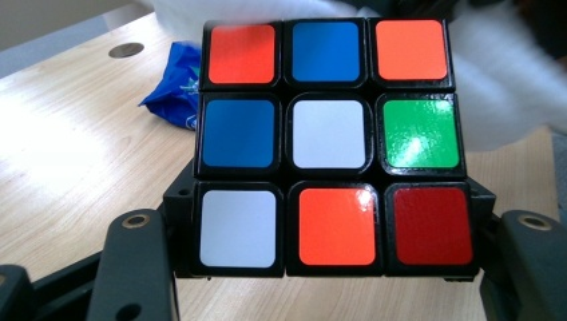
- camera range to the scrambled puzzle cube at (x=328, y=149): 73 millimeters
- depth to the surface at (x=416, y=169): 72 millimeters
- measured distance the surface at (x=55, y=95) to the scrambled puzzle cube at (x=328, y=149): 395 millimeters
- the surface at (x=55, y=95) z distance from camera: 340 millimeters
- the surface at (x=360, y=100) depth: 75 millimeters
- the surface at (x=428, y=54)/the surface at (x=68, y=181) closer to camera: the surface at (x=428, y=54)
